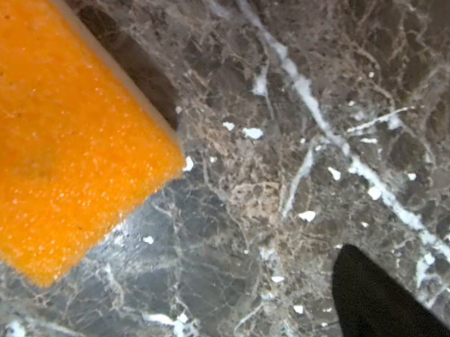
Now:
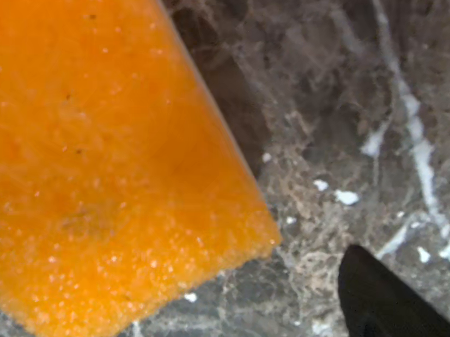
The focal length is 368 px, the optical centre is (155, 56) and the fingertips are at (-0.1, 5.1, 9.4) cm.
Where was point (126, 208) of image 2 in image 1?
[61, 153]
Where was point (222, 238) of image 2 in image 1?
[141, 167]
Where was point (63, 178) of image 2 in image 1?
[11, 136]
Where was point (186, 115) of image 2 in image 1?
[87, 75]
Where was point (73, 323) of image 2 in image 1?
[42, 255]
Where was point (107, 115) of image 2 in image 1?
[31, 84]
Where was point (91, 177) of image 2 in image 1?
[31, 133]
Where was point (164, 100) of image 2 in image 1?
[69, 67]
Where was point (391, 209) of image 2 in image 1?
[293, 137]
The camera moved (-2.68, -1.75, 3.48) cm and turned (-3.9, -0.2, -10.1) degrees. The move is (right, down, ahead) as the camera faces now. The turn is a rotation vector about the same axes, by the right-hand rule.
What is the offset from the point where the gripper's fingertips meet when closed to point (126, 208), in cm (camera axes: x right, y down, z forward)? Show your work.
Match in image 1: (61, 153)
Lens distortion: small
Corrected for the turn = (61, 153) rotated by (3.9, 0.2, 10.1) degrees = (51, 109)
Disparity in y = 109 - 208 = -99 px
Pixels from centre = 109 - 56 = 53 px
Depth = (focal length * move down - pixels from centre * move ahead) / disparity = (368 * (-1.75) - 53 * 3.48) / (-99) = (-644 - 184.44) / (-99) = -828.44 / (-99) = 8.4 cm
Right of the camera: about -0.7 cm
Down from the camera: about 3.2 cm
From the fingertips = (right, down, depth) - fingertips = (-0.7, 3.2, 8.4) - (-0.1, 5.1, 9.4) = (-0.6, -1.9, -1.0) cm
If I closed now, would that point be between the fingertips? no
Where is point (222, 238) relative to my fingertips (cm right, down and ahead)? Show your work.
Match in image 1: (141, 167)
Lens distortion: small
Corrected for the turn = (141, 167) rotated by (3.9, 0.2, 10.1) degrees = (126, 136)
Disparity in y = 136 - 238 = -102 px
Pixels from centre = 136 - 56 = 80 px
Depth = (focal length * move down - pixels from centre * move ahead) / disparity = (368 * (-1.75) - 80 * 3.48) / (-102) = (-644 - 278.4) / (-102) = -922.4 / (-102) = 9.0 cm
Right of the camera: about 1.6 cm
Down from the camera: about 4.2 cm
From the fingertips = (right, down, depth) - fingertips = (1.6, 4.2, 9.0) - (-0.1, 5.1, 9.4) = (1.7, -0.9, -0.4) cm
If I closed now, would that point be between the fingertips? yes
